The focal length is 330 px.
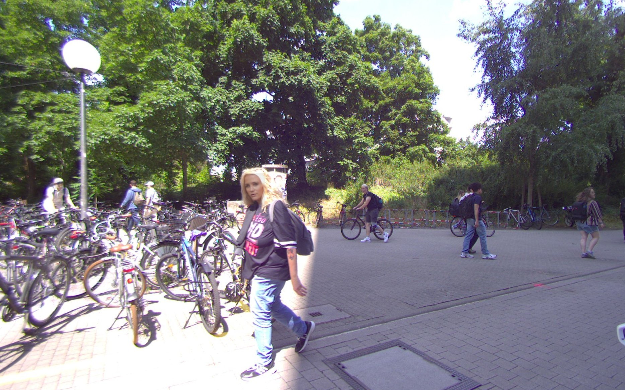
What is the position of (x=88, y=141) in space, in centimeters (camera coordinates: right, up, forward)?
(-811, 186, 1198)

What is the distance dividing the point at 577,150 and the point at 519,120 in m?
2.59

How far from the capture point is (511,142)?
14819 millimetres

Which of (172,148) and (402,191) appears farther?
(402,191)

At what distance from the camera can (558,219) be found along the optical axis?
17476mm

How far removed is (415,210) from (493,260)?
32.8ft

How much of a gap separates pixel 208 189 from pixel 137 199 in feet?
31.1

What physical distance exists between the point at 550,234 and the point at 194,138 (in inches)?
572

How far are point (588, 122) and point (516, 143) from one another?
3.36 meters

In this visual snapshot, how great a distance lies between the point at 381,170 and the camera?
21.7 m

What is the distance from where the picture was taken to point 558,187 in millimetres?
18952

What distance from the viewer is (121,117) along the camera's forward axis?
575 inches

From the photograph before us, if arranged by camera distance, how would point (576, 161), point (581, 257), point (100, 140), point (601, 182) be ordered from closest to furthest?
point (581, 257) → point (100, 140) → point (576, 161) → point (601, 182)

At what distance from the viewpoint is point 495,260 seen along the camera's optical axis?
758 centimetres

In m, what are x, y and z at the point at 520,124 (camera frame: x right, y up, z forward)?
(8.89, 2.92, 14.11)

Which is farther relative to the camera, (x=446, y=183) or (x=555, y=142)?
(x=446, y=183)

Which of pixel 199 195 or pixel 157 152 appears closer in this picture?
pixel 157 152

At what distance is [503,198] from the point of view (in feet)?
60.8

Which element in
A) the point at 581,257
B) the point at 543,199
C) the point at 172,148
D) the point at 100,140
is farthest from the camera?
the point at 543,199

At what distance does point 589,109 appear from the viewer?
1468cm

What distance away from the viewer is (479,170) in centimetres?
1956

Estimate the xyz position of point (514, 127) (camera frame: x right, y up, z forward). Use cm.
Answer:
(870, 278, 1420)

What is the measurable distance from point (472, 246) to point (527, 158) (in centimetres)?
1143
